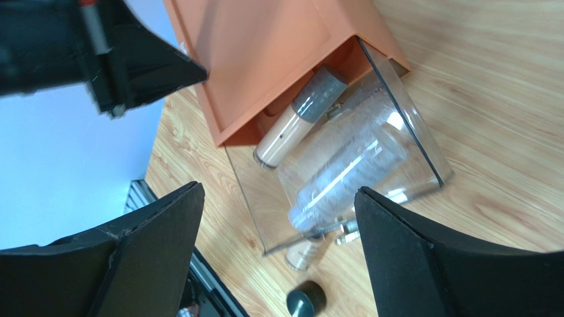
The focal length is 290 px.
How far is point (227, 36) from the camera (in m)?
0.260
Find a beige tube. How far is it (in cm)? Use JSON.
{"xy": [285, 135], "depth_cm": 26.3}
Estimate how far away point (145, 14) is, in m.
0.509
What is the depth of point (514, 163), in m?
0.247
